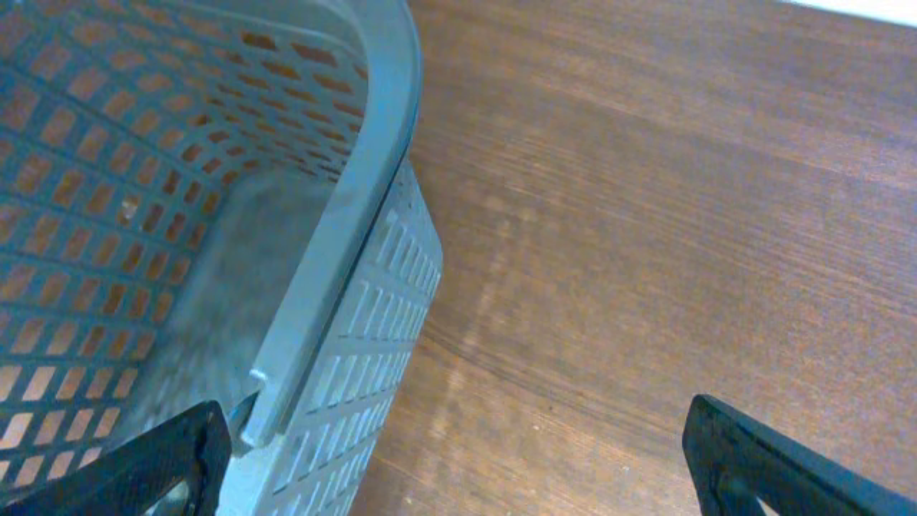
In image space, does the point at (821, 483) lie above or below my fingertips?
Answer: Below
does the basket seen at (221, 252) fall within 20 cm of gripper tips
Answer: No
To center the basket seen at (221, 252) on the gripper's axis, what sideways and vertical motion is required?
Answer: 22.7 cm to the left, 11.7 cm down
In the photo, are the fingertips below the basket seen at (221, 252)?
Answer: Yes
